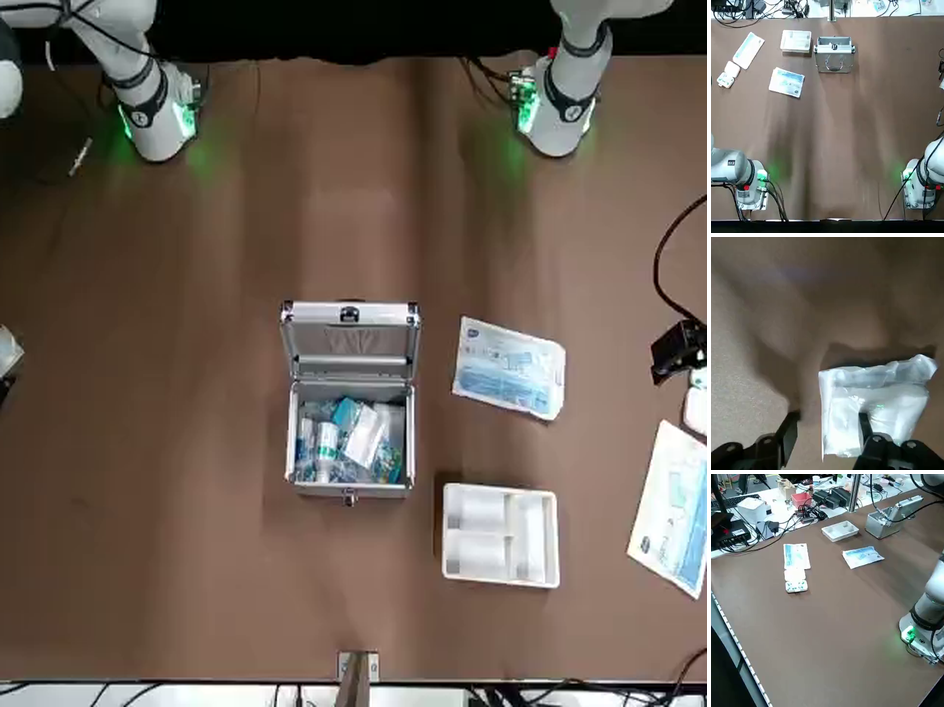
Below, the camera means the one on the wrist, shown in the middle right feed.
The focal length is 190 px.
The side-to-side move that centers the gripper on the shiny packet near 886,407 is 4.6 cm to the right.
